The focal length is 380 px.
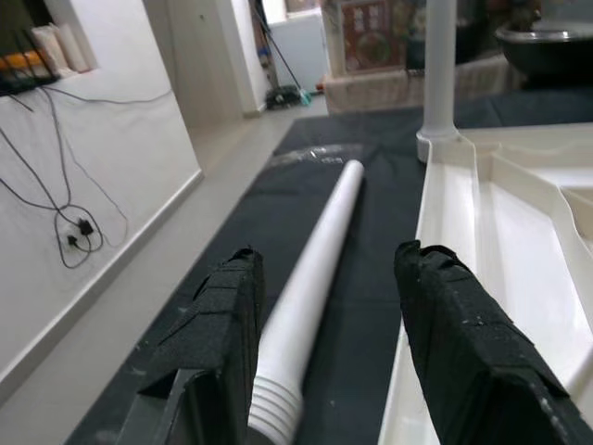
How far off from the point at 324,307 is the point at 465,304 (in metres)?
0.23

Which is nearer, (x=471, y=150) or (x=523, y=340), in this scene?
(x=523, y=340)

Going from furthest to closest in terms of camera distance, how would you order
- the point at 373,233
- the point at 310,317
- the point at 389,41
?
the point at 389,41, the point at 373,233, the point at 310,317

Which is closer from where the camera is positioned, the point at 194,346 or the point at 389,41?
the point at 194,346

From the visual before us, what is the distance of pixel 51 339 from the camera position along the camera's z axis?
4.032 feet

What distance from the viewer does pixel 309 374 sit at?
242mm

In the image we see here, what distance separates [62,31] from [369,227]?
1486 mm

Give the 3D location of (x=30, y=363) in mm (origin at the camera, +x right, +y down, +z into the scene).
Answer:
(-832, 453, 1162)

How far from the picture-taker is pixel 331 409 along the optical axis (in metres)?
0.22

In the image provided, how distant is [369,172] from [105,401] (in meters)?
0.37

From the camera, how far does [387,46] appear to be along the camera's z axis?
1.03 meters

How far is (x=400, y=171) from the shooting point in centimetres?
47.0

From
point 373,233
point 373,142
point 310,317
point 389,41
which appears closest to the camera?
point 310,317

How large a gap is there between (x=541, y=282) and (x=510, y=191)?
13.1 cm

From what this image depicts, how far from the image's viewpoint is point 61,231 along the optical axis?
4.269 ft

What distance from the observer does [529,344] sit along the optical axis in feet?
0.22

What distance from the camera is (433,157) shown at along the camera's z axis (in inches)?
17.95

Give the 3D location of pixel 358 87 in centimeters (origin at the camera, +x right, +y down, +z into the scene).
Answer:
(18.0, -38.2, 108.2)

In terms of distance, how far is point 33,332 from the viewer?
1198 mm

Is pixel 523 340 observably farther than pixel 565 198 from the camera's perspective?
No

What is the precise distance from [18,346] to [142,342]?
1166mm

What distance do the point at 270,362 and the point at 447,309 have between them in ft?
0.58

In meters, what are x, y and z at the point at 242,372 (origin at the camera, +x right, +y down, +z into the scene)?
(-0.010, 0.028, 0.069)
